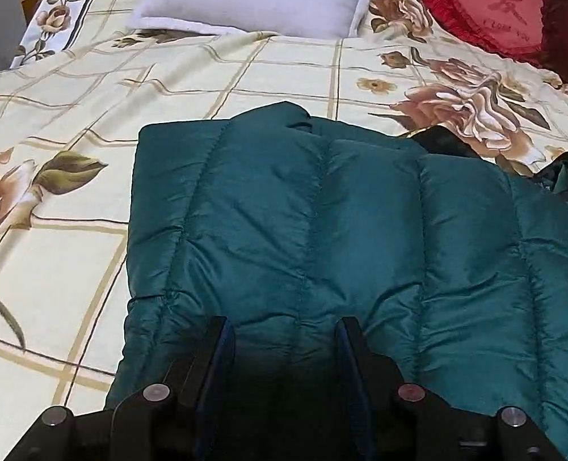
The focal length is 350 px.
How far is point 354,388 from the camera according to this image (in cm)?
8.3

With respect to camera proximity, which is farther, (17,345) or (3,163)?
(3,163)

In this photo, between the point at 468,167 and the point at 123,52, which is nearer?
the point at 468,167

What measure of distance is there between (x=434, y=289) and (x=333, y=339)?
41mm

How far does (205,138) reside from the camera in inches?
6.32

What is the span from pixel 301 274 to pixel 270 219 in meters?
0.026

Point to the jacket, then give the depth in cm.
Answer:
[343,243], 12.7 cm

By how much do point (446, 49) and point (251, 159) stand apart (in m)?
0.692

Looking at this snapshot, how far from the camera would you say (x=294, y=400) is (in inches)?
3.86

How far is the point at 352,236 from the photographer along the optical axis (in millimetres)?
129

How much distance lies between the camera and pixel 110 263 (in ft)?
0.615

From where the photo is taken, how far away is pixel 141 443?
5.7 cm

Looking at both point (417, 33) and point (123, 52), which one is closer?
point (123, 52)

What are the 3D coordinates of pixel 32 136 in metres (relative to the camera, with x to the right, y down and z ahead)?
(-0.256, -0.097, 0.280)

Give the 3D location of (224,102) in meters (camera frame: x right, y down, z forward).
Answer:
(-0.058, -0.123, 0.319)

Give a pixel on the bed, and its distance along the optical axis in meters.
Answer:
(3,339), 0.146 meters

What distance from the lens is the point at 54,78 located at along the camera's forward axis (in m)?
0.380

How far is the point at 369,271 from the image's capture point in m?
0.120

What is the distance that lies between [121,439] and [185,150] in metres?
0.129
